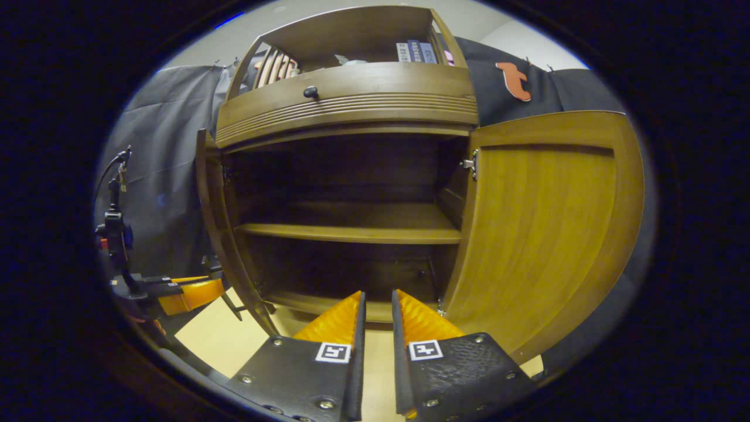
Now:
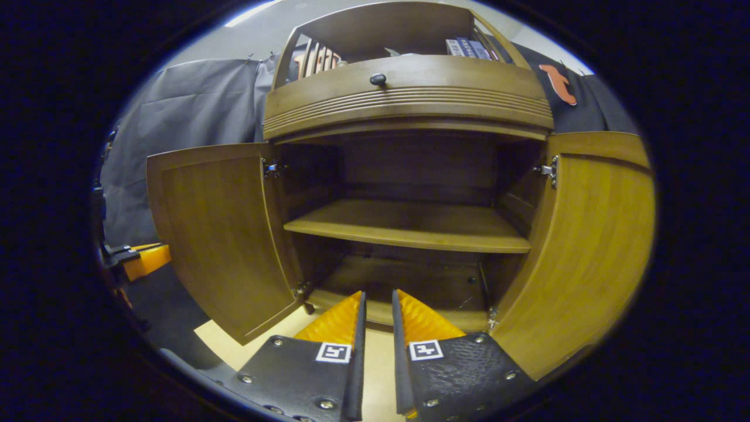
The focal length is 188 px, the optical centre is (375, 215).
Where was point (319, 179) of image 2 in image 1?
[268, 183]
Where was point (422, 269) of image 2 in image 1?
[374, 265]
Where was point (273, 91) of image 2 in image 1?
[225, 103]
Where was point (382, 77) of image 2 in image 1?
[314, 90]
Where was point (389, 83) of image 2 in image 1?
[323, 94]
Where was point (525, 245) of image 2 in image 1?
[456, 236]
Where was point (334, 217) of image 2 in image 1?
[281, 218]
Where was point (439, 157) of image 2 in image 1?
[381, 158]
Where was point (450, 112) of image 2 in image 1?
[375, 118]
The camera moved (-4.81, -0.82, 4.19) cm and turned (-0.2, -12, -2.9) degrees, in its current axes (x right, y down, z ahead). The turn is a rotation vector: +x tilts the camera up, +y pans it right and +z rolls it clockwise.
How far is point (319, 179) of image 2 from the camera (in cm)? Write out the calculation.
Same point in image 1: (268, 183)
Lens distortion: too large to triangulate
Estimated depth ≈ 56.3 cm
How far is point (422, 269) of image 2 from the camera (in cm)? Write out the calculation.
Same point in image 1: (374, 265)
Lens distortion: too large to triangulate
Estimated depth ≈ 72.8 cm
